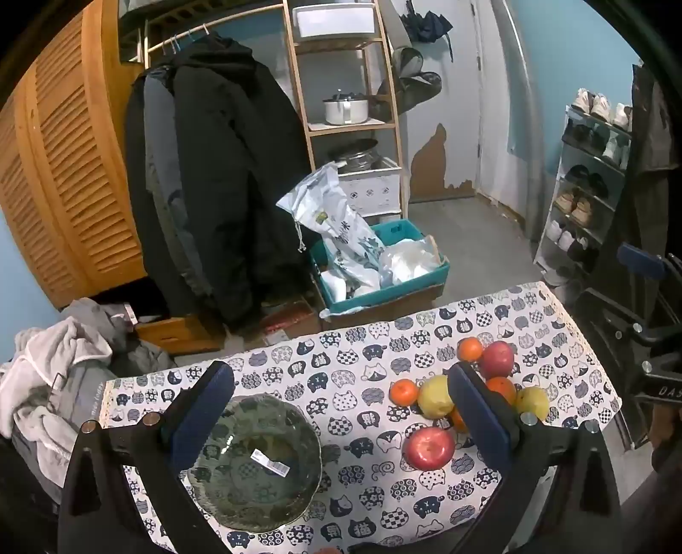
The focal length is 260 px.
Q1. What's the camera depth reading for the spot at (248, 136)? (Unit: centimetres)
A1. 52.3

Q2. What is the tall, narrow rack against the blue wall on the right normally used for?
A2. Storing shoes

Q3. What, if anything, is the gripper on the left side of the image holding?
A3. The gripper on the left is not holding anything; its jaws are open over the green dish.

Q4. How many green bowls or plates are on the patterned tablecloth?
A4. There is one green dish on the tablecloth.

